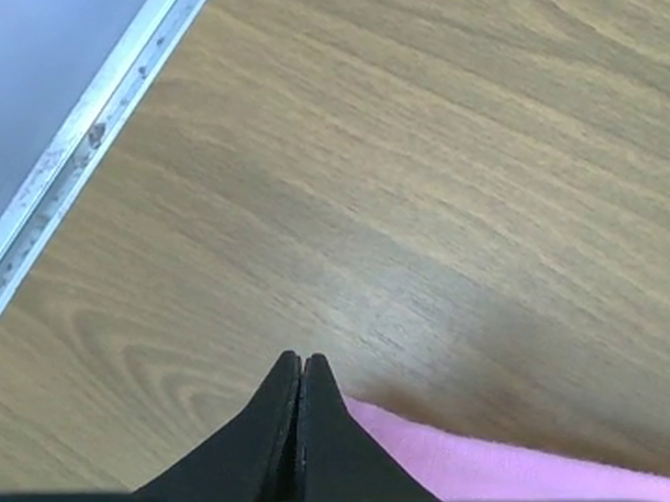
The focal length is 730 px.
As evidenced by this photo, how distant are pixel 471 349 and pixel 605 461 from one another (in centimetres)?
5.0

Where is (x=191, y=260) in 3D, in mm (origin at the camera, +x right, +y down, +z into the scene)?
(-48, 3, 244)

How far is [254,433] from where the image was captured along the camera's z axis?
9.9cm

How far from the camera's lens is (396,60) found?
0.24m

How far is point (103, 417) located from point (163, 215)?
7.0cm

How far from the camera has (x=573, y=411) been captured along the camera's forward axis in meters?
0.21

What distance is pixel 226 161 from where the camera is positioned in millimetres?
247

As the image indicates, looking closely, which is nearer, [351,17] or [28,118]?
[351,17]

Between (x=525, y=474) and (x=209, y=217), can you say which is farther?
(x=209, y=217)

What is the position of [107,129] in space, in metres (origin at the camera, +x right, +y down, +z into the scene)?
(-0.085, -0.045, 0.273)

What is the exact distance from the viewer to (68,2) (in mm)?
271

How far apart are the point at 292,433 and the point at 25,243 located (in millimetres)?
206

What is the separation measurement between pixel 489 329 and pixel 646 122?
0.08 metres

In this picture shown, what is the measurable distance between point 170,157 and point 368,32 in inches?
3.11

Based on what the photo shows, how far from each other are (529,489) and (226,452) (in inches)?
5.13

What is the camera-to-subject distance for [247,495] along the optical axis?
0.254 ft

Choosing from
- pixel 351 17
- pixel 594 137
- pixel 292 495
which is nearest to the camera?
pixel 292 495

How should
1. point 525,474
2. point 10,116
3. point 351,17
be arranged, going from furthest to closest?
point 10,116 > point 351,17 > point 525,474

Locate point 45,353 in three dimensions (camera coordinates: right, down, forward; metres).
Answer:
(-0.098, 0.035, 0.247)

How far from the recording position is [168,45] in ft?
0.87

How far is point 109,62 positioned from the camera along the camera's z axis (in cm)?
28.4

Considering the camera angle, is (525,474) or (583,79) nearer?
(525,474)

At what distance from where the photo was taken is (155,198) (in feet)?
0.82
